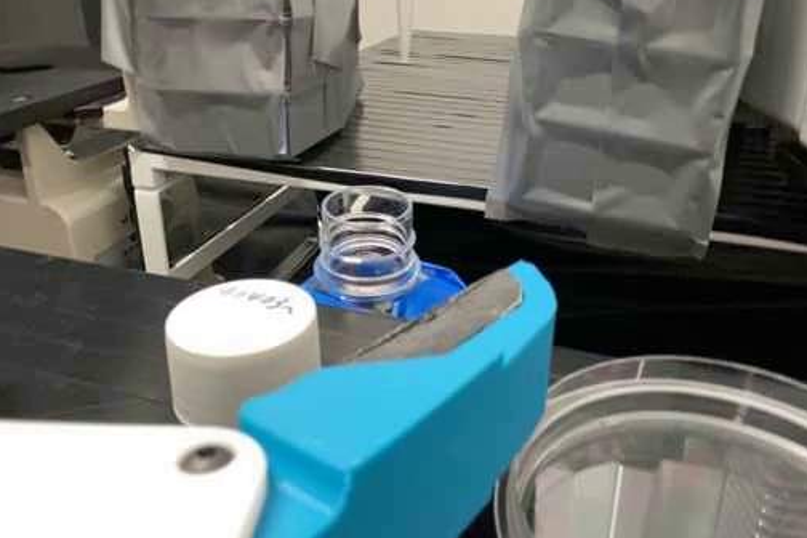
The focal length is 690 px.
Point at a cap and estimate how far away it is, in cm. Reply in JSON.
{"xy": [240, 340], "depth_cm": 17.3}
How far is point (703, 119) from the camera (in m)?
0.274
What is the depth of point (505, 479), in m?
0.151
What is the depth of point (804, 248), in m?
0.313
